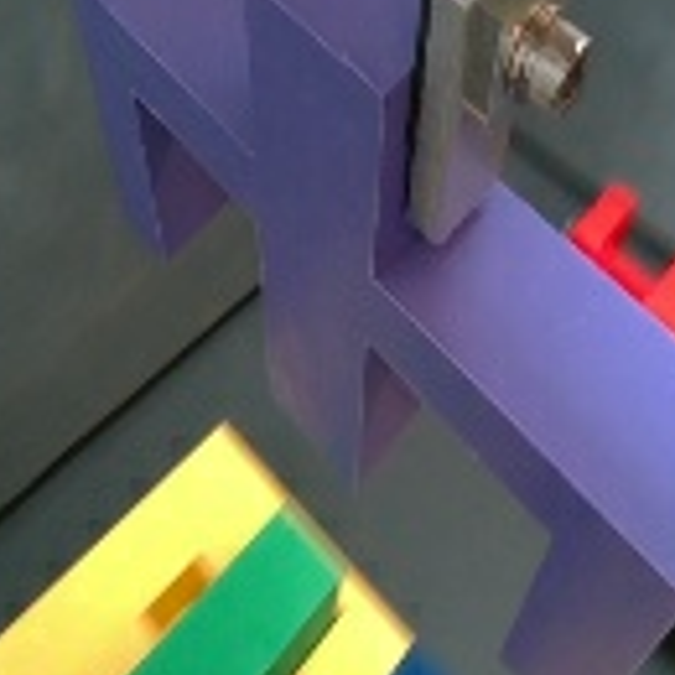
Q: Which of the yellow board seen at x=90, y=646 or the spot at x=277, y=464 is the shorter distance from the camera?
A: the yellow board seen at x=90, y=646
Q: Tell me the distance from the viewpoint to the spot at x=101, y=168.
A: 47.6 cm
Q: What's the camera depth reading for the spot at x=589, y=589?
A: 14.3 cm
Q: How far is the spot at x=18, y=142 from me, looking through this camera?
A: 44.6 cm
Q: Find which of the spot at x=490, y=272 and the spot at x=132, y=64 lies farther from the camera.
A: the spot at x=132, y=64
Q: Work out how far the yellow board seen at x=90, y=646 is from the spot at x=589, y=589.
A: 26.9 cm
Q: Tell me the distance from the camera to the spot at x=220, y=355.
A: 52.1 cm
